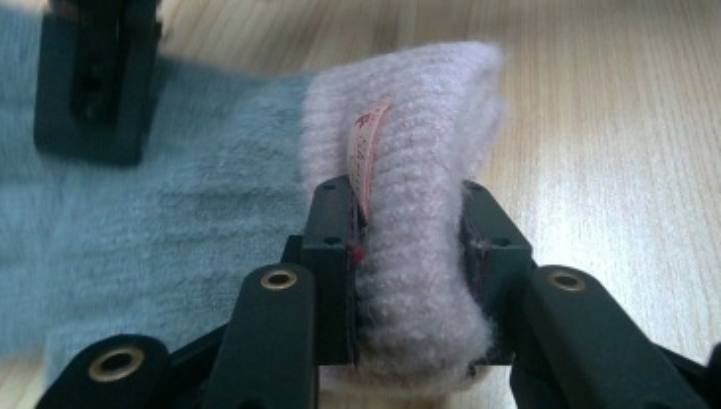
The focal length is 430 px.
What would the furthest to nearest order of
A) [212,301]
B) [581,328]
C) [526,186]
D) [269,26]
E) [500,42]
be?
[269,26], [500,42], [526,186], [212,301], [581,328]

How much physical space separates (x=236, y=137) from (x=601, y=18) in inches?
5.96

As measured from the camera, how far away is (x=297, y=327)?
0.196 feet

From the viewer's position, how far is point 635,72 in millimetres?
156

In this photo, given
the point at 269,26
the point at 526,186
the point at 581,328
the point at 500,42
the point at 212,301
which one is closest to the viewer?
the point at 581,328

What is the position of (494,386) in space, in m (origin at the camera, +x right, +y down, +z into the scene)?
(0.034, 0.047, 0.110)

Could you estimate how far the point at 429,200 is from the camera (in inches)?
3.51

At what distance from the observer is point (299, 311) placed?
6.3 centimetres

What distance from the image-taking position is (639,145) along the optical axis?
0.462ft

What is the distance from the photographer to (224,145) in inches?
5.33

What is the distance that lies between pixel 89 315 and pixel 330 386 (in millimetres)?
64

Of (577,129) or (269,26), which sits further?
(269,26)

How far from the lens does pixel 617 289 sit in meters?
0.119

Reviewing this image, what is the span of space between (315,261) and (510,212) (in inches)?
3.19

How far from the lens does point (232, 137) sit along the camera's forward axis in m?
0.137

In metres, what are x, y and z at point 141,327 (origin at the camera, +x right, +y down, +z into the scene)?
(-0.054, 0.030, 0.104)

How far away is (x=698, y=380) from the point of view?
0.201 ft

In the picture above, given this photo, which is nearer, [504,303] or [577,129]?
[504,303]

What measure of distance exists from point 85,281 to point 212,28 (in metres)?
0.131

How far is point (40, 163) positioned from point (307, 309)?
10.9 cm

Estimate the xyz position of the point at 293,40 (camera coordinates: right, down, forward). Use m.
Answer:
(-0.029, -0.072, 0.186)

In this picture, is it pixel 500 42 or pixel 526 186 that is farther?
pixel 500 42

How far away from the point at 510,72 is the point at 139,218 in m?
0.139
